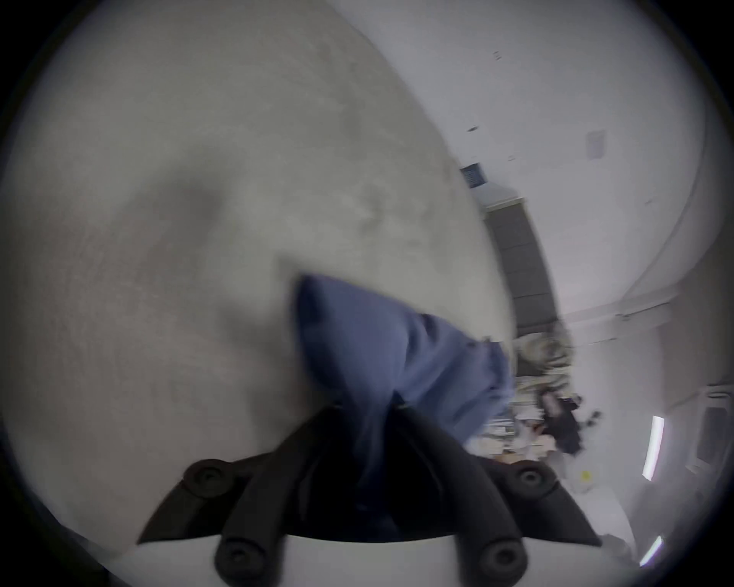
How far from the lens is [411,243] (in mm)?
210

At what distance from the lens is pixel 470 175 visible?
3.540 feet

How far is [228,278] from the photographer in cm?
7.4

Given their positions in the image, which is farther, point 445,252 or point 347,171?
point 445,252

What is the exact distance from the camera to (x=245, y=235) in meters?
0.082

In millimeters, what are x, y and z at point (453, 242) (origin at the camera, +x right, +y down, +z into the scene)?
(150, -91, 352)

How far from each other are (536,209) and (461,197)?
1.174 metres

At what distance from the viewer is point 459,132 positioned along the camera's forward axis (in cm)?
83.3

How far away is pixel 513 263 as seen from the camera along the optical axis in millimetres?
1026

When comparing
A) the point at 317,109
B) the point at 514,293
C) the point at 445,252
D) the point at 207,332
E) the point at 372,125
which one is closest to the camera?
the point at 207,332

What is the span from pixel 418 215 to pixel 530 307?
3.345 ft

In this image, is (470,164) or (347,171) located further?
(470,164)

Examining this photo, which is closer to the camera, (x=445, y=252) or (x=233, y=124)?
(x=233, y=124)

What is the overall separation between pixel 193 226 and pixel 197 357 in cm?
5.0

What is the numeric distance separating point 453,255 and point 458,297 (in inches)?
2.80

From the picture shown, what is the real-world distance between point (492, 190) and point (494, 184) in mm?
47

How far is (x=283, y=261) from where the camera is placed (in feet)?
0.316

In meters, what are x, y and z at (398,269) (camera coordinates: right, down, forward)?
(0.026, -0.021, 0.179)

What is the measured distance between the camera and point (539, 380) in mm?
732

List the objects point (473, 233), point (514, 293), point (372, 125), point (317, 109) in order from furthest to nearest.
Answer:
1. point (514, 293)
2. point (473, 233)
3. point (372, 125)
4. point (317, 109)

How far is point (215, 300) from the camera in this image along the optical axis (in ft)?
0.226

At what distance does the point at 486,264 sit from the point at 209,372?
749mm

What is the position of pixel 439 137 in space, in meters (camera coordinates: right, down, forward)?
(0.299, -0.648, 0.713)
